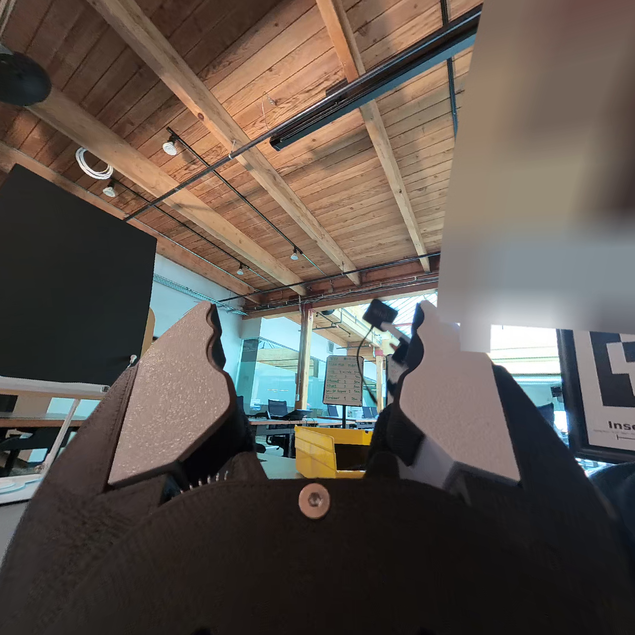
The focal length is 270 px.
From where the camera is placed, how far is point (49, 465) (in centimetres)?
46.7

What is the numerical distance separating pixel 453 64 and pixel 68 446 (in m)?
3.024

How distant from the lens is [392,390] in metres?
0.496

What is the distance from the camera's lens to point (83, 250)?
0.577 meters

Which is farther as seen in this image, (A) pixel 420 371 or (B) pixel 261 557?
(A) pixel 420 371

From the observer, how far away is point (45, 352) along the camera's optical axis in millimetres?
458

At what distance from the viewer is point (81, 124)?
8.317 feet

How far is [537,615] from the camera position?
3.7 centimetres

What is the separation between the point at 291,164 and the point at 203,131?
92.8cm

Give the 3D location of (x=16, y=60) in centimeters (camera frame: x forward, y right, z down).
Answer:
(187.7, -211.9, -181.4)

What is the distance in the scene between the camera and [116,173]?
323.5 centimetres

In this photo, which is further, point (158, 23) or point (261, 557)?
point (158, 23)

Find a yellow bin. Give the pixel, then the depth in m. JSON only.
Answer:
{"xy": [316, 450], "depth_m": 0.524}

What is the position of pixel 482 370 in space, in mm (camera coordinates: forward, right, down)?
(83, 51, 16)

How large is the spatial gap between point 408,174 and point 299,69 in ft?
4.955

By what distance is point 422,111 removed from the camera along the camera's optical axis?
2.393m

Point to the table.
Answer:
[280, 465]

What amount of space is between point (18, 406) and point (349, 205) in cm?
526.9

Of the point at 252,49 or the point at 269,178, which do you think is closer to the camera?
the point at 252,49
